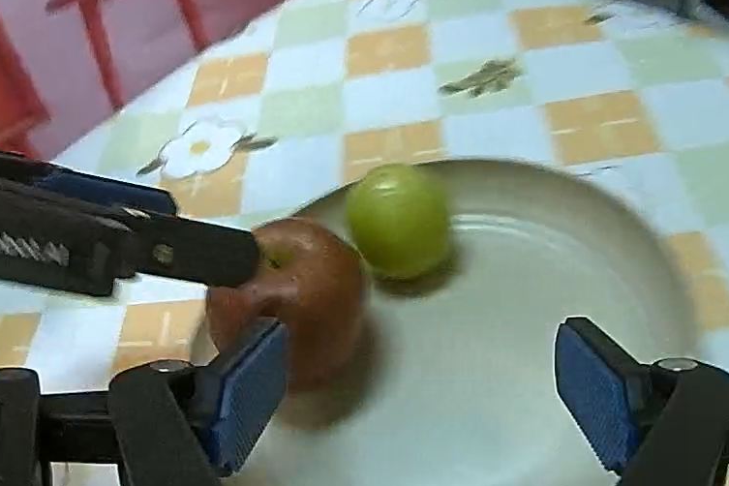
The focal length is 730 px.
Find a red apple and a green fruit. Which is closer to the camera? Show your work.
Red apple: pixel (306, 301), depth ≈ 24.4 cm
Green fruit: pixel (398, 219), depth ≈ 27.9 cm
Comparison: 24.4 < 27.9
Closer: red apple
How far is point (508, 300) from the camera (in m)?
0.279
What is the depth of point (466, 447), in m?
0.236
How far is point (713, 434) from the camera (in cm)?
7.4
